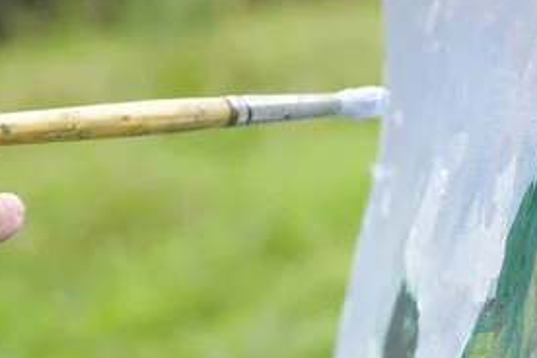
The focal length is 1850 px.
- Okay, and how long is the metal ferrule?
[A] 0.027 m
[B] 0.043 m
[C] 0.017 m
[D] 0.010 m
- B
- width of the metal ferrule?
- 0.009 m
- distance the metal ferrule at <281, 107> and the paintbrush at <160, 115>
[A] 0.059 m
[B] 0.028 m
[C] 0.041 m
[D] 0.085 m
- A
